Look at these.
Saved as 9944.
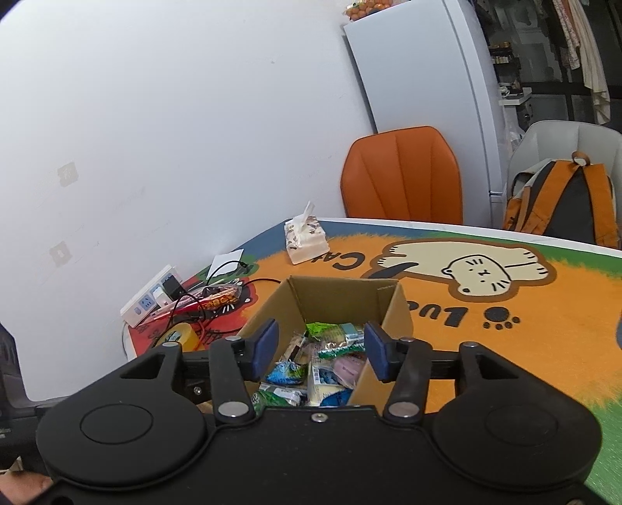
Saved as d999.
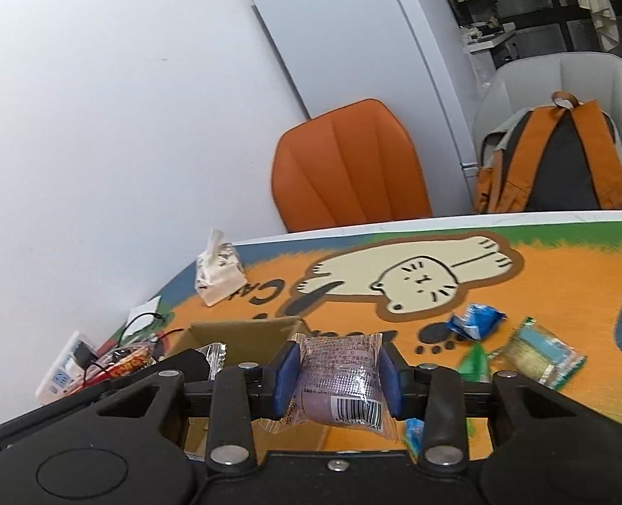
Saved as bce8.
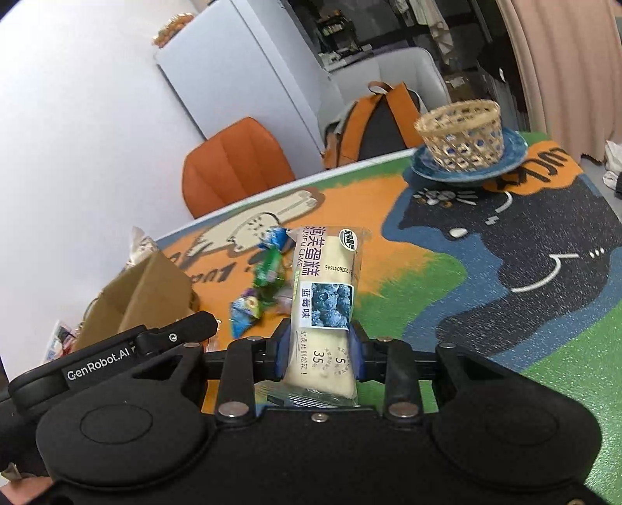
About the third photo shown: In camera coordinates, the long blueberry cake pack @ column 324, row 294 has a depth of 140 mm.
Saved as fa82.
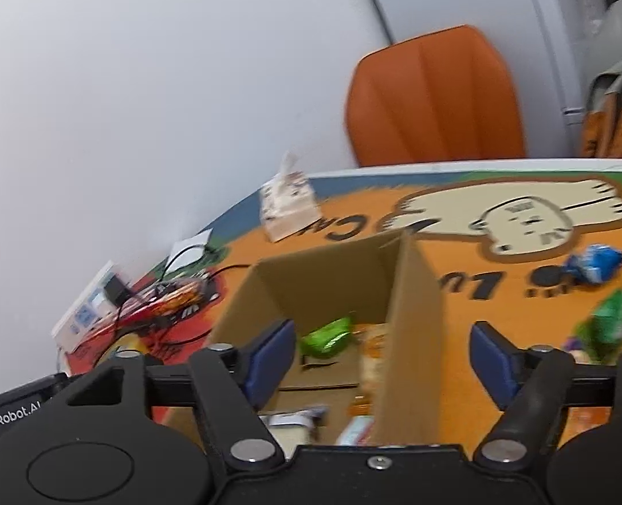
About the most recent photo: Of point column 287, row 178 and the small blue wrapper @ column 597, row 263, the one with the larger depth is point column 287, row 178.
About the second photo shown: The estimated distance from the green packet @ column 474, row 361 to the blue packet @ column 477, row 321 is 63 mm.
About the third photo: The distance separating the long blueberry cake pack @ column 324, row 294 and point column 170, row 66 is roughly 1382 mm.
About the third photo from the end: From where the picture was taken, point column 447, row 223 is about 530 mm away.
